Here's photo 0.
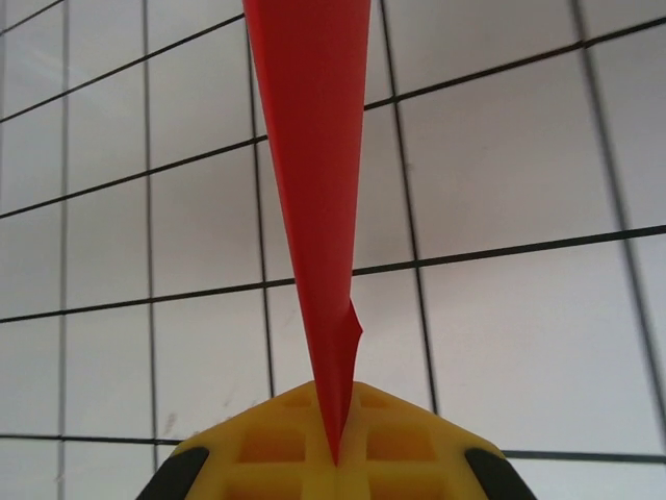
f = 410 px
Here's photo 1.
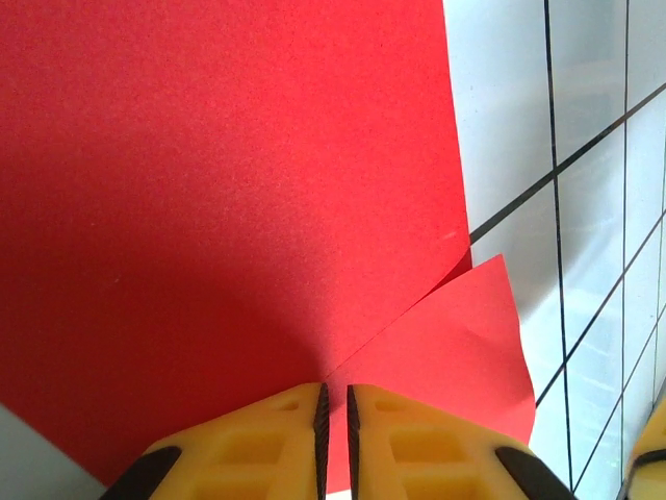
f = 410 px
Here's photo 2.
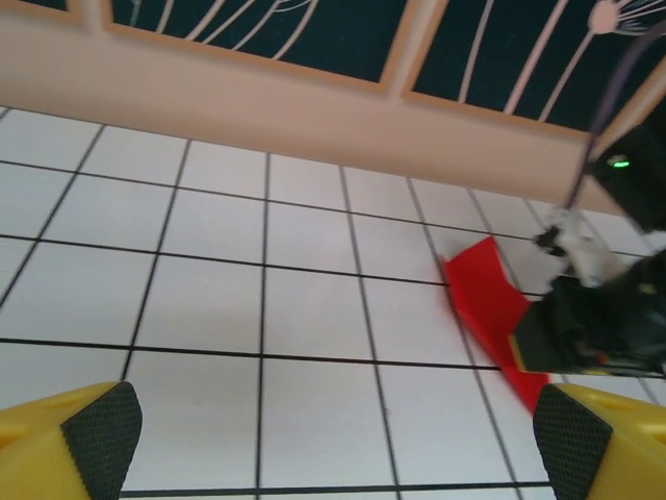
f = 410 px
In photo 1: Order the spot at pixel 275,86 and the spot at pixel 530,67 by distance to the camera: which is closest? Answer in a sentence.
I'd say the spot at pixel 275,86.
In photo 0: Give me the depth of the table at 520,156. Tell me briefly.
About 21.5 centimetres from the camera.
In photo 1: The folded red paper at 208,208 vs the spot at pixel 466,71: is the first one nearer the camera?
Yes.
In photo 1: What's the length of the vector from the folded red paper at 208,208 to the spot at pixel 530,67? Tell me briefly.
~13.3 centimetres
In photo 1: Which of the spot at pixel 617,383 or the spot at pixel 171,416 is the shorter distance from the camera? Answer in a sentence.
The closer one is the spot at pixel 171,416.
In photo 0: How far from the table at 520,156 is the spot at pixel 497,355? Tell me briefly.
Just about 10.4 centimetres.
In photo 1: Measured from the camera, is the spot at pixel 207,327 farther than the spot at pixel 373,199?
No.
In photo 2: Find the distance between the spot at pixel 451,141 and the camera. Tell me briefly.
About 57.7 centimetres from the camera.
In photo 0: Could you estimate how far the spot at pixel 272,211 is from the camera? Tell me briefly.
27.2 centimetres or so.
